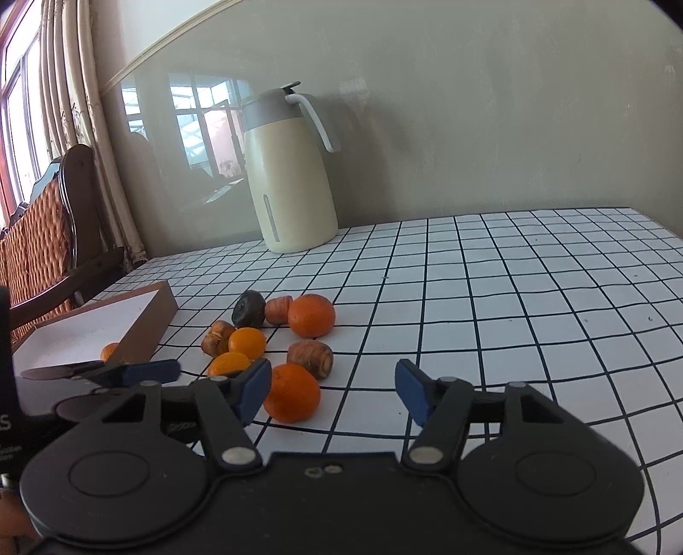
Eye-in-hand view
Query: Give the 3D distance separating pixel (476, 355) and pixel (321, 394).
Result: 118 millimeters
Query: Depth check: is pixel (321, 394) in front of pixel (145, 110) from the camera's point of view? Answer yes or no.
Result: yes
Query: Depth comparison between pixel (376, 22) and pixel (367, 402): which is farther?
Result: pixel (376, 22)
